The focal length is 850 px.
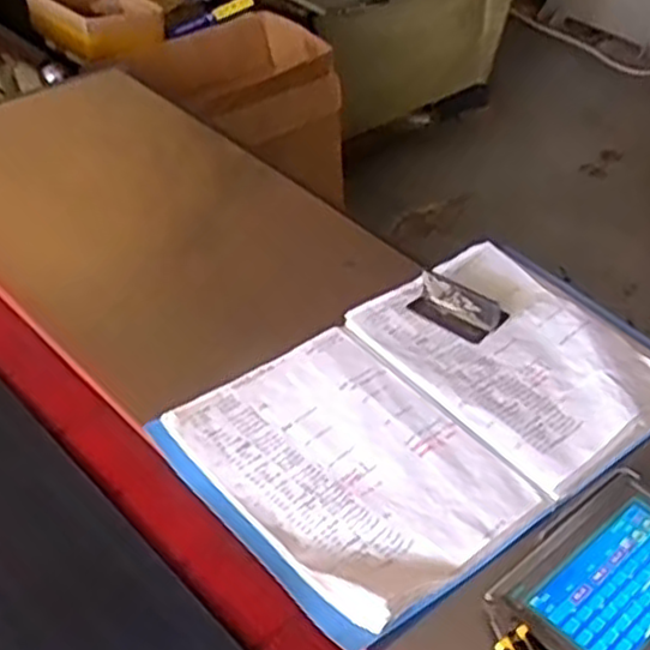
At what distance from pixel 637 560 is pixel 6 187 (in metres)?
0.809

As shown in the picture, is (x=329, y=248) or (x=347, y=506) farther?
(x=329, y=248)

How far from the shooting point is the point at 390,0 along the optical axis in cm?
220.5

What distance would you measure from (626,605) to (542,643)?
0.277ft

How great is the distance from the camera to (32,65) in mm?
1666

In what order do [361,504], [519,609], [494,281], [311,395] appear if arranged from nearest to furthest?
1. [519,609]
2. [361,504]
3. [311,395]
4. [494,281]

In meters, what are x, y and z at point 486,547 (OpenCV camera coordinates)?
(0.135, 0.186, 0.690)

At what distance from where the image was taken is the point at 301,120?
1837 mm

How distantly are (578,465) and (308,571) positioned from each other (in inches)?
10.26

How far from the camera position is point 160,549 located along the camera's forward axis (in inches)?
28.14

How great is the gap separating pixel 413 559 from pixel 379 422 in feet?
0.484

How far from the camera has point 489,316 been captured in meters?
0.875

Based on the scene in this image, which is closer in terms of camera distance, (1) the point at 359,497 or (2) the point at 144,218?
(1) the point at 359,497

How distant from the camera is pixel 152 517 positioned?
2.423ft

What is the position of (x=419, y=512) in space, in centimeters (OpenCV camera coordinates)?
(8.1, 16.1, 71.6)

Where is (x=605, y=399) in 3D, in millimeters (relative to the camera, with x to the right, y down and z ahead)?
(268, 71, 790)

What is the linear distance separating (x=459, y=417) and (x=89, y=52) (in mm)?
1315

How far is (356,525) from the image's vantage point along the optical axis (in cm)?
71.1

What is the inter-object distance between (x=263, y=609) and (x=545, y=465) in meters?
0.280

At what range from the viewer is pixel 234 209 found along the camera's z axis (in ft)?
3.326

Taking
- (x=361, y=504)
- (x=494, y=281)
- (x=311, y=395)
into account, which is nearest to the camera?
(x=361, y=504)

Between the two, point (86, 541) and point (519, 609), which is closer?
point (519, 609)

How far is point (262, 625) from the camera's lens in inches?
25.69
